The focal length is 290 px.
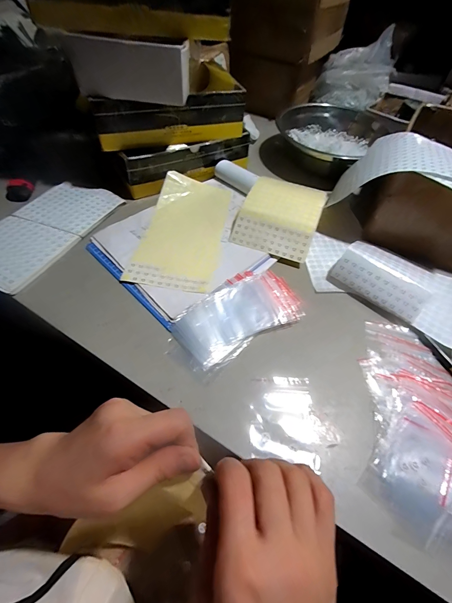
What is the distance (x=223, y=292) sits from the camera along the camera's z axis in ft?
1.285

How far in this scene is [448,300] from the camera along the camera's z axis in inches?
15.68

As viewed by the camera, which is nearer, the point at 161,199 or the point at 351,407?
the point at 351,407

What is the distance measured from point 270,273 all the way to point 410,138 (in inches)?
12.53

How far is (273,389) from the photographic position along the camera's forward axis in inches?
12.94

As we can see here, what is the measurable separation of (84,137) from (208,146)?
303mm

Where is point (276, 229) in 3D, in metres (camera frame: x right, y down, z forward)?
(0.078, -0.112, 0.442)

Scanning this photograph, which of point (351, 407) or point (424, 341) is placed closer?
point (351, 407)

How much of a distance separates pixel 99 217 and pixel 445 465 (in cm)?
55.6

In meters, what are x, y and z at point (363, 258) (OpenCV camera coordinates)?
(0.195, -0.061, 0.400)

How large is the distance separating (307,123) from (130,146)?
42.2cm

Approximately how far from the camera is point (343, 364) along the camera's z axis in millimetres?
349

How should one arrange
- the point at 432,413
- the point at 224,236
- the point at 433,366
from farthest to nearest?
the point at 224,236 → the point at 433,366 → the point at 432,413

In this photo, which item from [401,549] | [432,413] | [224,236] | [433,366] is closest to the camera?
[401,549]

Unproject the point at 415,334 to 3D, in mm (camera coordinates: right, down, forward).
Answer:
(251, 44, 375)

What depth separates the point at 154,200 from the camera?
0.500m

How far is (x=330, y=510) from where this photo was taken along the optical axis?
0.190 m

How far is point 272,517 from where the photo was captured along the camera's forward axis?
0.174 metres

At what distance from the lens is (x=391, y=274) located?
388mm

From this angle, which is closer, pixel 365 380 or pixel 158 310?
pixel 365 380

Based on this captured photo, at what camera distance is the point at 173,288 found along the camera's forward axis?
0.395 metres

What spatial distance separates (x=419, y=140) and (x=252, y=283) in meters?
0.349
